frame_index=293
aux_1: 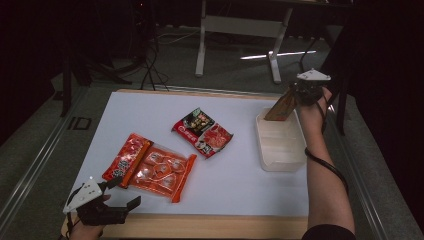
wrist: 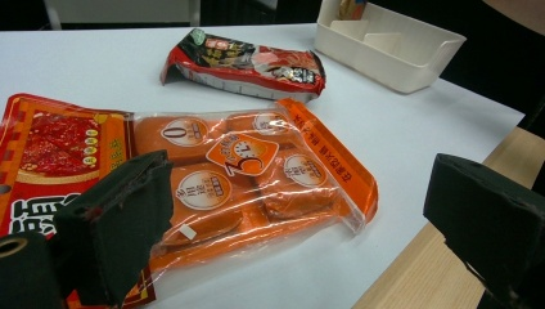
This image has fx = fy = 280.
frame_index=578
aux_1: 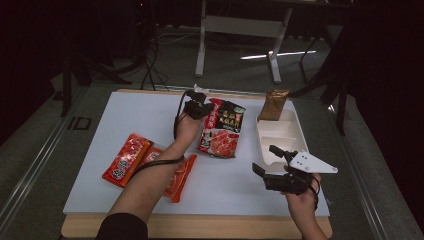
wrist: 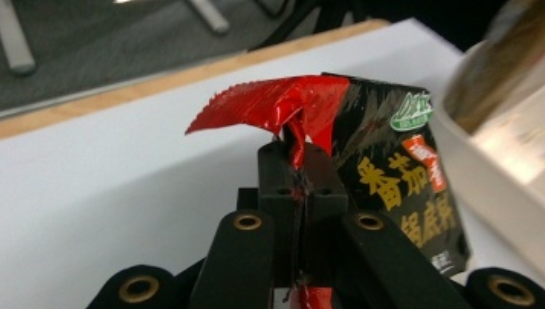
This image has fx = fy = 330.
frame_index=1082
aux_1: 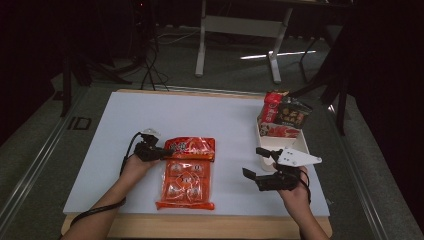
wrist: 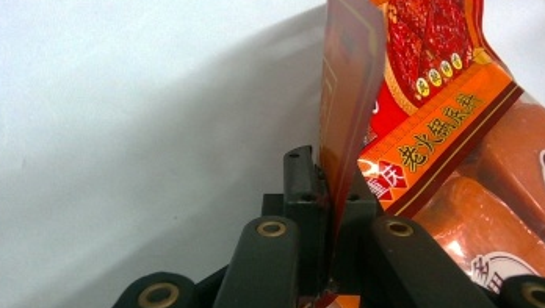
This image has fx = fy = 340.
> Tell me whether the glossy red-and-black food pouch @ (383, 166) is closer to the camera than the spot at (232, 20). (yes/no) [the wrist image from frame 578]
Yes
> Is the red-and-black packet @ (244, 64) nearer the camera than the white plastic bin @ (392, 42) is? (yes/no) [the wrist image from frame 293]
Yes
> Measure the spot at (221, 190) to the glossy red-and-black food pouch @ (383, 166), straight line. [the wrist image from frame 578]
About 11.7 cm
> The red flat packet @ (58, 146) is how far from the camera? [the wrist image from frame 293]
About 20.1 cm
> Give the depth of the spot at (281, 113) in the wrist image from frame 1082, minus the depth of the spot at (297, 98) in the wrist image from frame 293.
-20.9 cm
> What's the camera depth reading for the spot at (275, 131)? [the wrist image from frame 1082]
About 12.1 cm
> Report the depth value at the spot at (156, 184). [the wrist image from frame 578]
About 21.6 cm
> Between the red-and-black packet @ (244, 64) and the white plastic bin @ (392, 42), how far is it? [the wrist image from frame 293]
About 31.9 cm
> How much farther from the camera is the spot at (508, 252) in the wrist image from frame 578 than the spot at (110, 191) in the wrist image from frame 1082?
14.8 cm
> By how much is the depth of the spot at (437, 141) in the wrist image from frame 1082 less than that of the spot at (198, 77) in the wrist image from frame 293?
20.8 cm
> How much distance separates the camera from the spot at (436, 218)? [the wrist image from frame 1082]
About 9.8 cm
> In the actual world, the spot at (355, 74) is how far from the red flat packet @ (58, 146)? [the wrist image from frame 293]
About 44.0 cm
